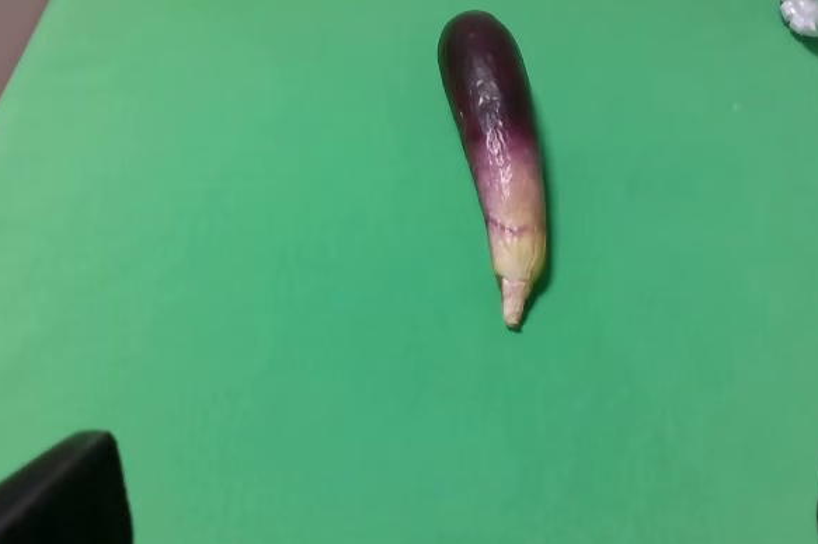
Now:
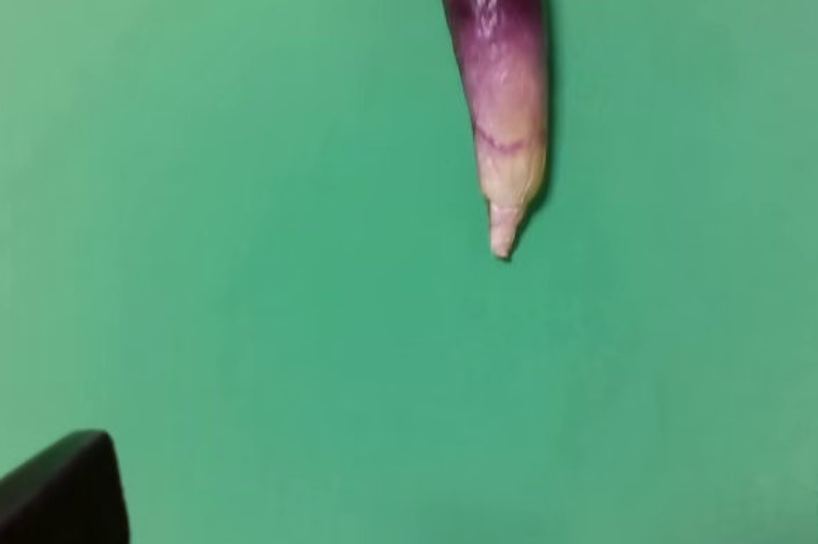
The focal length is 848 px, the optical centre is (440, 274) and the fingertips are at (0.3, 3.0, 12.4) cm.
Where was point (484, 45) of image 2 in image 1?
[494, 156]
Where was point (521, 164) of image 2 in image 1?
[526, 244]
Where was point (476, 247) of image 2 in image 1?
[490, 320]
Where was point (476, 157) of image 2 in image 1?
[488, 242]
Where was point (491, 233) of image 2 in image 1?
[503, 304]
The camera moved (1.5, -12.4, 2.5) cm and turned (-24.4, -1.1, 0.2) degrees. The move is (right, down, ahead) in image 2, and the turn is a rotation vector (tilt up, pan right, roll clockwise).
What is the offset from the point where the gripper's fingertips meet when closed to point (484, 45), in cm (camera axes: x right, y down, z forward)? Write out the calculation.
In image 1: (494, 156)
Lens distortion: small
Corrected for the turn = (494, 156) rotated by (24.4, 1.1, -0.2) degrees = (520, -263)
Shift in y = -263 - 45 = -308 px
Pixels from centre = -263 - 274 = -537 px
Depth = (focal length * move down - pixels from centre * move ahead) / shift = (848 * (-12.4) - (-537) * 2.5) / (-308) = (-10515.2 - (-1342.5)) / (-308) = -9172.7 / (-308) = 29.8 cm
Right of the camera = (x - centre x) * depth / focal length = (484 - 440) * 29.8 / 848 = 1.5 cm
Down from the camera = (y - centre y) * depth / focal length = (45 - 274) * 29.8 / 848 = -8.0 cm
Offset = (right, down, depth) - fingertips = (1.5, -8.0, 29.8) - (0.3, 3.0, 12.4) = (1.2, -11.0, 17.4) cm
Would closing now pinch that exact spot? no
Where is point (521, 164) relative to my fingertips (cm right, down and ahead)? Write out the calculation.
In image 1: (526, 244)
Lens distortion: small
Corrected for the turn = (526, 244) rotated by (24.4, 1.1, -0.2) degrees = (553, -148)
Shift in y = -148 - 164 = -312 px
Pixels from centre = -148 - 274 = -422 px
Depth = (focal length * move down - pixels from centre * move ahead) / shift = (848 * (-12.4) - (-422) * 2.5) / (-312) = (-10515.2 - (-1055)) / (-312) = -9460.2 / (-312) = 30.3 cm
Right of the camera = (x - centre x) * depth / focal length = (521 - 440) * 30.3 / 848 = 2.9 cm
Down from the camera = (y - centre y) * depth / focal length = (164 - 274) * 30.3 / 848 = -3.9 cm
Offset = (right, down, depth) - fingertips = (2.9, -3.9, 30.3) - (0.3, 3.0, 12.4) = (2.6, -6.9, 17.9) cm
Would closing now pinch that exact spot? no
